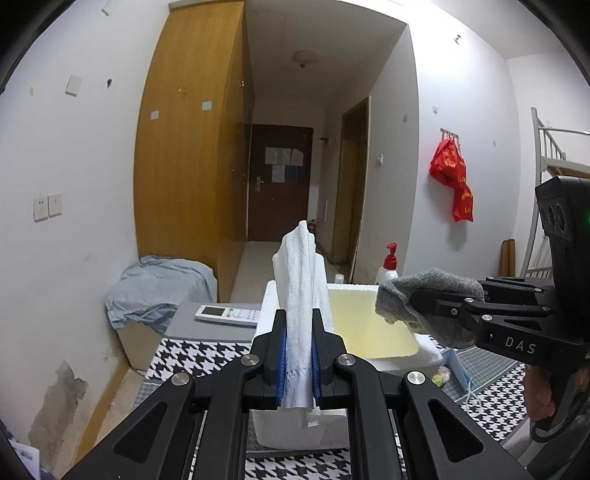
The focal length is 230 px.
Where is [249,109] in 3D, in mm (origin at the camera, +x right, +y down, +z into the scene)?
(-665, -2063, 2655)

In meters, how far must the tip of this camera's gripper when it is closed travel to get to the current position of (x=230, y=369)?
0.06

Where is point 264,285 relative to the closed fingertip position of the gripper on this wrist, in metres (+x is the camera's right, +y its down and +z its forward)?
(-0.336, 0.265, 2.241)

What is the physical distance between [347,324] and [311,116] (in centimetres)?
399.5

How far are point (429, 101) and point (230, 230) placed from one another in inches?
76.80

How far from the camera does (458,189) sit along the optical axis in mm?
1300

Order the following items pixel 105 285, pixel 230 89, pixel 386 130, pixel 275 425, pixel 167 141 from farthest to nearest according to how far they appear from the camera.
1. pixel 386 130
2. pixel 230 89
3. pixel 167 141
4. pixel 105 285
5. pixel 275 425

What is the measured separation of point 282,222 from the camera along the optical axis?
3953 mm

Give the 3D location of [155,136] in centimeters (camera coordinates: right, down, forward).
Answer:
(-88.3, -75.3, 107.3)

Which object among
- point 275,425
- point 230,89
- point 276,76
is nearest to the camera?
point 275,425

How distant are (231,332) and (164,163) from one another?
122.3 cm

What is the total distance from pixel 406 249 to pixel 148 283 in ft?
5.43

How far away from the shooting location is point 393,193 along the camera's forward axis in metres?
1.60

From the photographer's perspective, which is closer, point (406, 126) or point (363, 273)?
point (406, 126)

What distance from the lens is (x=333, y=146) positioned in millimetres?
2975

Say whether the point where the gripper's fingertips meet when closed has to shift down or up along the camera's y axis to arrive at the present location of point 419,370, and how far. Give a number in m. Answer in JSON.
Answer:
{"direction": "down", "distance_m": 0.065}

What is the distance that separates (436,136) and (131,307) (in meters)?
2.13

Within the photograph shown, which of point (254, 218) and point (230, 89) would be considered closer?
point (230, 89)

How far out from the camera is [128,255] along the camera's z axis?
1161 mm

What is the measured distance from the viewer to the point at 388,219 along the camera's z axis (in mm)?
1691

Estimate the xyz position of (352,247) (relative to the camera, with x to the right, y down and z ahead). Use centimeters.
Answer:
(65.9, -11.2, 262.6)

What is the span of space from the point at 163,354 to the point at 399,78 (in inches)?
84.24

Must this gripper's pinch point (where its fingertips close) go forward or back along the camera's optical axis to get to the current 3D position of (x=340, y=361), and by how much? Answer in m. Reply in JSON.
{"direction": "back", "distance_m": 0.054}

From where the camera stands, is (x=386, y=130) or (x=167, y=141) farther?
(x=386, y=130)

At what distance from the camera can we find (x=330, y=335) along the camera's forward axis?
94 mm

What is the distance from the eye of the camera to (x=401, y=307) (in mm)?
159

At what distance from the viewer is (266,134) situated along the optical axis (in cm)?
342.3
